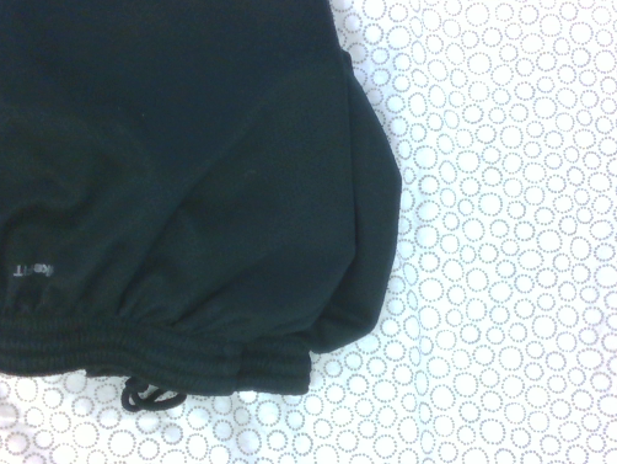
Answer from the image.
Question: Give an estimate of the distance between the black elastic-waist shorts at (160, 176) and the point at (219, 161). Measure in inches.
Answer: 1.2 inches

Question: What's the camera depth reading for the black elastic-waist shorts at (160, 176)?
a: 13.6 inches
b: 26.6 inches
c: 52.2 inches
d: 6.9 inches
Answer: a: 13.6 inches

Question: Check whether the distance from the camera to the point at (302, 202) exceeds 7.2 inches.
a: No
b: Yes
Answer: b: Yes

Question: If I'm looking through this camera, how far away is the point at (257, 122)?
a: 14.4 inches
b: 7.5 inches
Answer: a: 14.4 inches

